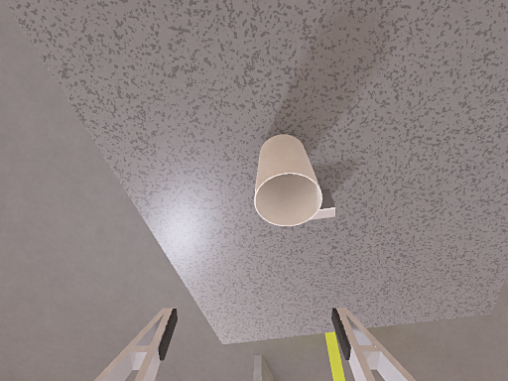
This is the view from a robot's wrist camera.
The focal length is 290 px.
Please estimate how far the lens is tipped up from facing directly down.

36 degrees

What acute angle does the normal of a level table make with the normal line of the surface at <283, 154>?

87 degrees

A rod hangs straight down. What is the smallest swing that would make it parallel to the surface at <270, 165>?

3 degrees

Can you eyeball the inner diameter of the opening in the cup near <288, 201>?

7.0 cm

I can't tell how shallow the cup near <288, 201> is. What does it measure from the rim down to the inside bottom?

9.1 cm

